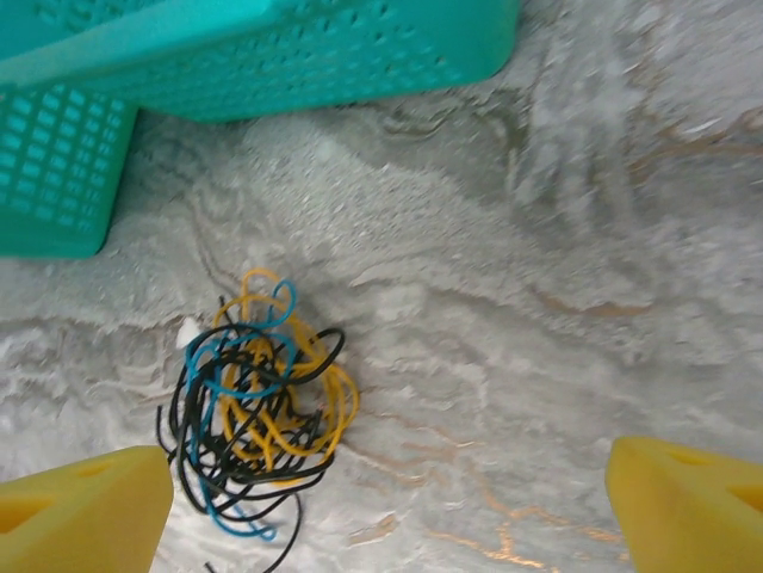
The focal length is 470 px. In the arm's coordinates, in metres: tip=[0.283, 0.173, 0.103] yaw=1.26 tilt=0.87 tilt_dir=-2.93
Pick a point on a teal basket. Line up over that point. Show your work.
Teal basket: at (203, 60)
Spot straight below the gripper: (511, 443)
Error right in the image ≈ -0.083 m
Error up in the image ≈ 0.144 m
Image right, in the arm's axes = (cos(yaw), sin(yaw)) = (cos(1.26), sin(1.26)) = (0.306, 0.952)
Image up, in the arm's axes = (-sin(yaw), cos(yaw)) = (-0.952, 0.306)
Move = error right × image right + error up × image up = -0.083 × (0.306, 0.952) + 0.144 × (-0.952, 0.306) = (-0.162, -0.035) m
Goal = tip + move = (0.283, 0.173) + (-0.162, -0.035) = (0.121, 0.138) m
Length of the move = √((-0.162)² + (-0.035)²) = 0.166 m
Lined up to begin with (within 0.02 m)? 0.166 ≥ 0.02, so no
